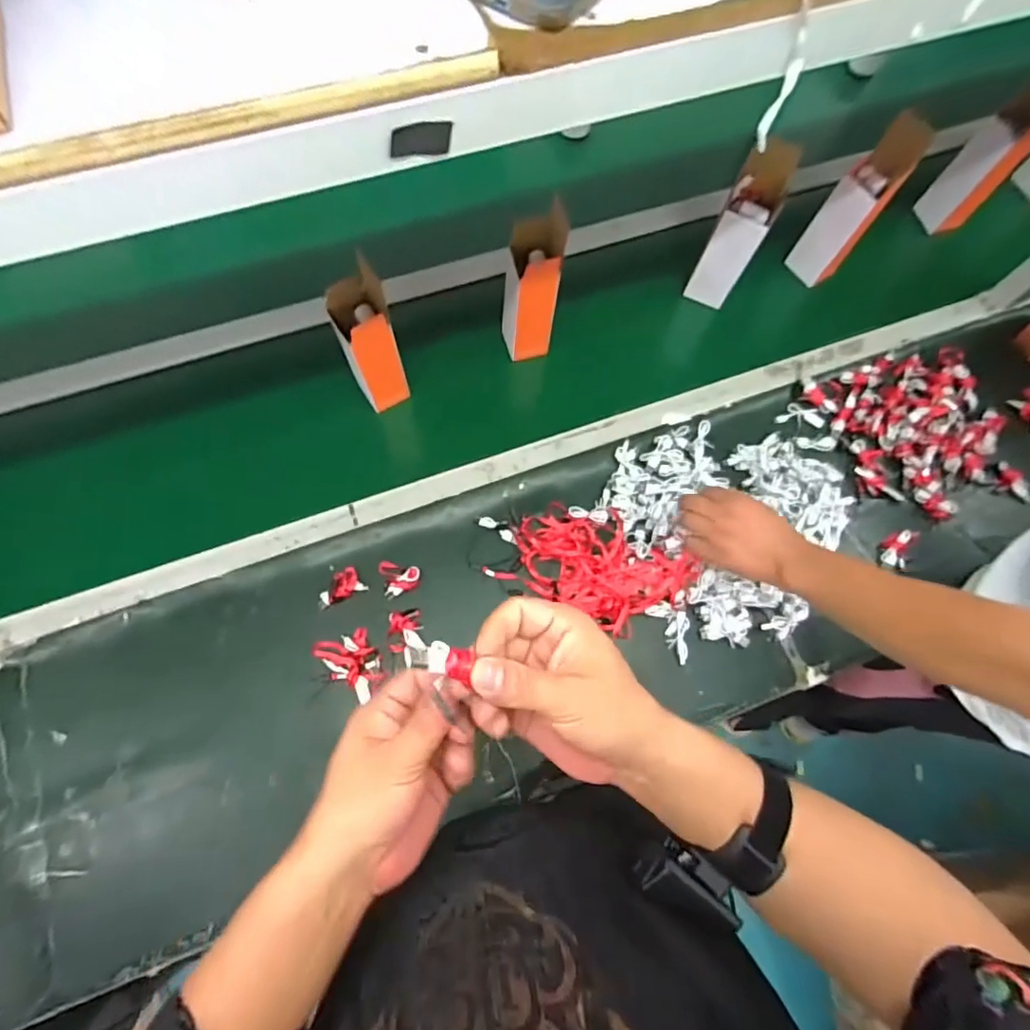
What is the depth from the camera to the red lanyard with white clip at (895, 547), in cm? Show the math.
Edges: (907, 529), (888, 568)
Real span parallel to the image plane ~ 6.1 cm
Span in the image = sqrt((907 - 888)**2 + (568 - 529)**2) = 43 px
Focal length ~ 570 px
Depth = focal length * real span / span in the image = 570 * 6.1 / 43 = 80.9 cm
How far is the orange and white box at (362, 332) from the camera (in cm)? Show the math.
Edges: (356, 255), (397, 405)
Real span parallel to the image plane ~ 20.2 cm
Span in the image = sqrt((397 - 356)**2 + (405 - 255)**2) = 156 px
Depth = focal length * real span / span in the image = 570 * 20.2 / 156 = 73.8 cm
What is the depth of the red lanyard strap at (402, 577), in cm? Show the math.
Edges: (378, 573), (421, 573)
Real span parallel to the image plane ~ 5.6 cm
Span in the image = 421 - 378 = 43 px
Depth = focal length * real span / span in the image = 570 * 5.6 / 43 = 74.2 cm
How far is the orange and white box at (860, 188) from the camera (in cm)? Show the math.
Edges: (923, 118), (797, 278)
Real span parallel to the image plane ~ 30.9 cm
Span in the image = sqrt((923 - 797)**2 + (278 - 118)**2) = 204 px
Depth = focal length * real span / span in the image = 570 * 30.9 / 204 = 86.3 cm
